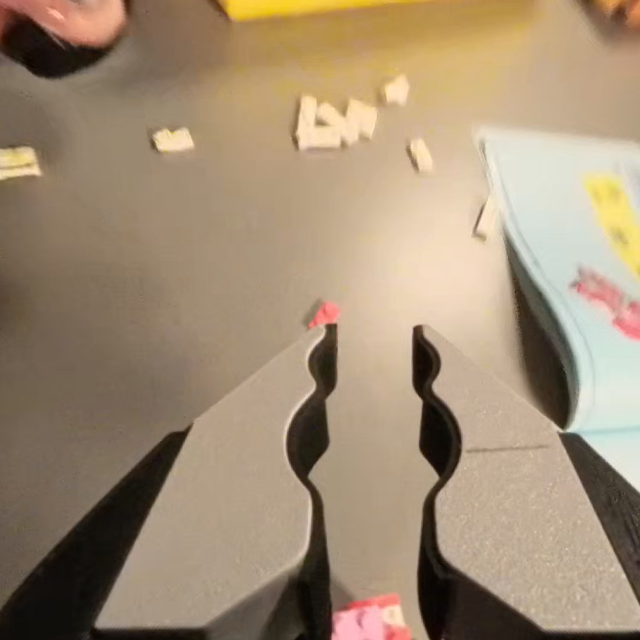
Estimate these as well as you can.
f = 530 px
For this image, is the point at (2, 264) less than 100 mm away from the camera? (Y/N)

N

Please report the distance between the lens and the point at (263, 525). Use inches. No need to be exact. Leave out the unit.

3

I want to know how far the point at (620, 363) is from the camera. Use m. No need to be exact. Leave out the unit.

0.23

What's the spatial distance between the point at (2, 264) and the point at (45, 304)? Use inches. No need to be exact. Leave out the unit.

1

